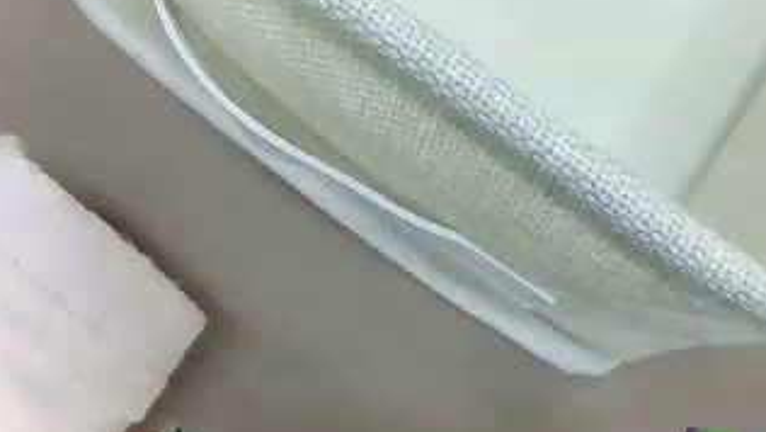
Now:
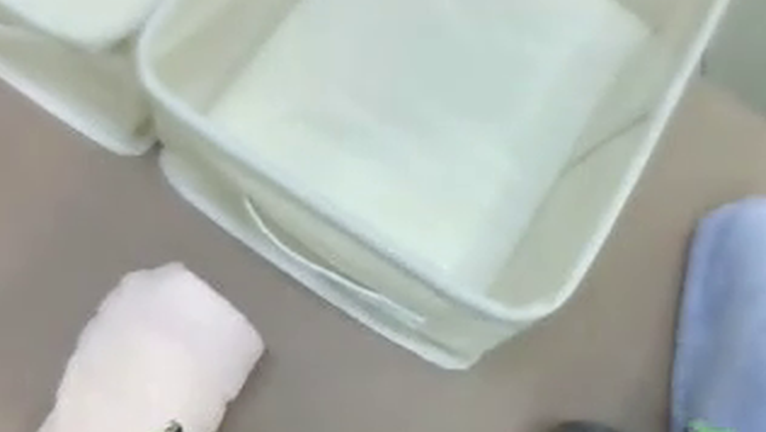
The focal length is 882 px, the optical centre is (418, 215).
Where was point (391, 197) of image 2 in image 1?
[483, 39]
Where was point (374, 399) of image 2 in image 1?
[429, 423]
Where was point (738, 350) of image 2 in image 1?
out of view
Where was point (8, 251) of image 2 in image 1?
out of view
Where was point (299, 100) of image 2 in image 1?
out of view
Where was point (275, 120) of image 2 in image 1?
out of view
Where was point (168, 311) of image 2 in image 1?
out of view
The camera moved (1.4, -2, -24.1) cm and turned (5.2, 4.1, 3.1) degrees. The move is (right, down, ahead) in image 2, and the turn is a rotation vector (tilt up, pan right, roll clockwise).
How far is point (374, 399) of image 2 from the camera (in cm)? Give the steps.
In image 1: (429, 423)
Lens distortion: small
Corrected for the turn = (429, 423) rotated by (-5.2, -4.1, -3.1) degrees = (379, 511)
Disparity in y = 511 - 399 = 112 px
Pixels from centre = 511 - 215 = 296 px
Depth = (focal length * move down - pixels from centre * move ahead) / disparity = (882 * (-2) - 296 * (-24.1)) / 112 = (-1764 - (-7133.6)) / 112 = 5369.6 / 112 = 47.9 cm
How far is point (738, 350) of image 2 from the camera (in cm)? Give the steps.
In image 1: out of view, so can't triangulate
Depth ~ 45.2 cm
